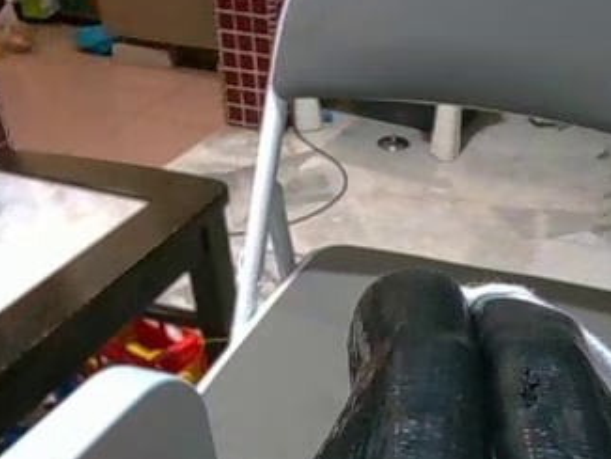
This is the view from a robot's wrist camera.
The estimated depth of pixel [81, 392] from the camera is 0.32 m.
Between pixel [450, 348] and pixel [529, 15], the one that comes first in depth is pixel [450, 348].
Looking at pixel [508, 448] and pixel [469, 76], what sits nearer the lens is pixel [508, 448].
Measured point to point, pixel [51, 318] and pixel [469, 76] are 0.44 m apart.
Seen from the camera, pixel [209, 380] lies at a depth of 0.66 m.
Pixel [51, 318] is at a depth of 0.71 m.
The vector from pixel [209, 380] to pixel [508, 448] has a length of 0.62 m.
